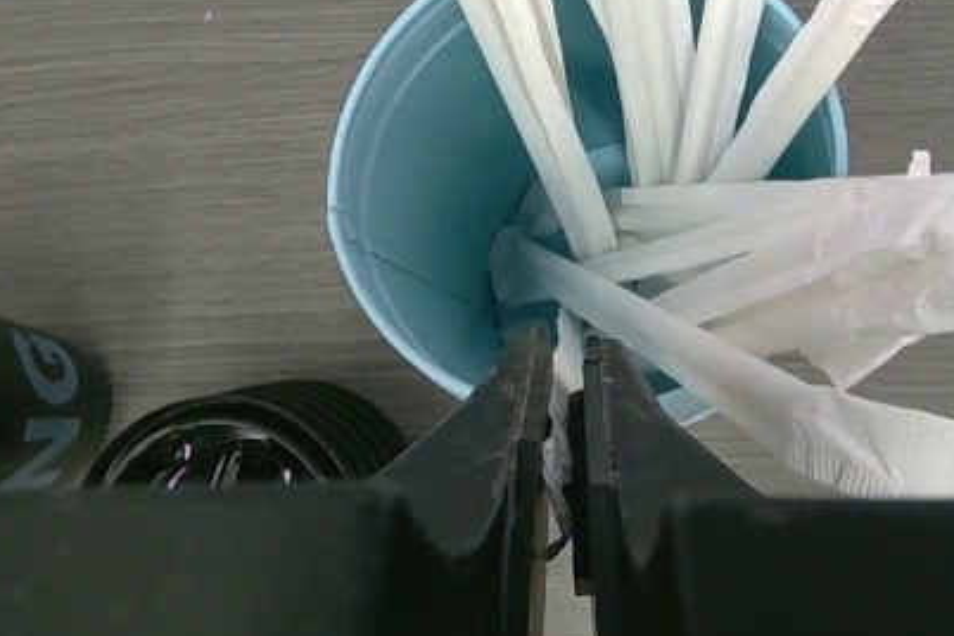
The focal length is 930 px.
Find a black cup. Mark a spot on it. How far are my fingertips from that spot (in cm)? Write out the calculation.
Where the fingertips would meet: pixel (569, 362), depth: about 14.9 cm
Black cup: pixel (281, 430), depth: about 26.1 cm
Ahead = object depth - fingertip depth = 26.1 - 14.9 = 11.2 cm
Right of the fingertips: about -8.3 cm
Down from the fingertips: about 3.3 cm
Total distance = sqrt(ahead^2 + right^2 + down^2) = sqrt(11.2^2 + (-8.3)^2 + 3.3^2) = 14.3 cm
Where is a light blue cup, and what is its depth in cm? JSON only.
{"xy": [433, 174], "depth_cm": 24.0}
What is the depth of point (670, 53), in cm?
19.7
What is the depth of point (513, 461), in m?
0.09
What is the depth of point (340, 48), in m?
0.37
